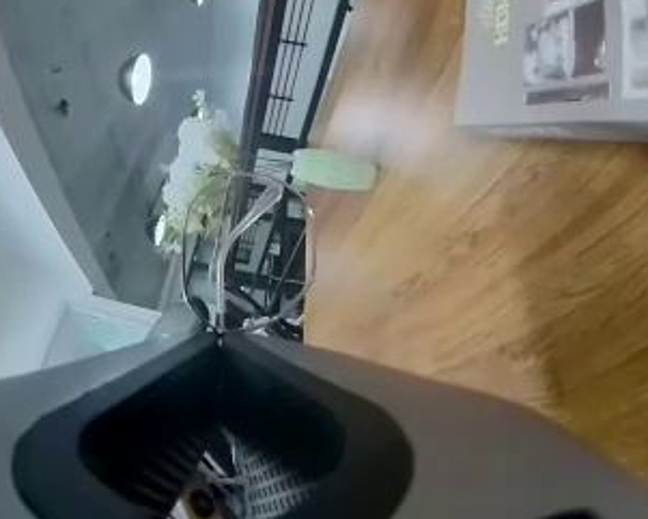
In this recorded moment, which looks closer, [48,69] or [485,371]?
[485,371]

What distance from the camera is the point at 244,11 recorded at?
438.8cm

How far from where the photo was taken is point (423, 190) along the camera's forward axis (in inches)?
14.23

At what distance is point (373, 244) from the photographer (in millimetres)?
471

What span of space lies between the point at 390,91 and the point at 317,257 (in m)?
0.386

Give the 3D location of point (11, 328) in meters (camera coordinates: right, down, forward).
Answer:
(-2.544, 0.769, 2.004)

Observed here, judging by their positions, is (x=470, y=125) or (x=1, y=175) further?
(x=1, y=175)

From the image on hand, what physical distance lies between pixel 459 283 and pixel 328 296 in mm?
349

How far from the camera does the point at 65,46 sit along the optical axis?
205.5 cm

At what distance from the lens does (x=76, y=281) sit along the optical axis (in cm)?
237.6

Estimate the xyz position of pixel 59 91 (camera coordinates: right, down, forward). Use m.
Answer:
(-2.567, -1.606, 2.211)

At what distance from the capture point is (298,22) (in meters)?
4.816

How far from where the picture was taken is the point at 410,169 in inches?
15.34

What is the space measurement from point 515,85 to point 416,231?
19.6cm

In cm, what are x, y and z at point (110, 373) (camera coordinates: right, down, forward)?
(-5.0, 3.1, 6.9)

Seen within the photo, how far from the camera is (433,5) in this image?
326mm

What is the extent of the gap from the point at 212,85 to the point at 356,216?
243.93 inches

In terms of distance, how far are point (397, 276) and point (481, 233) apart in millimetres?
137

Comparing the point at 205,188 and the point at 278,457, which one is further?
the point at 205,188

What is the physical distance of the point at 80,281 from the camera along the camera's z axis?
236.4 cm

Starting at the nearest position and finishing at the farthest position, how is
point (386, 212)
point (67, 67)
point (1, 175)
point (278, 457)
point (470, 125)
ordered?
point (278, 457) → point (470, 125) → point (386, 212) → point (1, 175) → point (67, 67)

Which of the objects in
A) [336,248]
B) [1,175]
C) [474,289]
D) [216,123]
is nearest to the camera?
[474,289]

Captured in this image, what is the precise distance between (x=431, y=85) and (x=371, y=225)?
8.10 inches
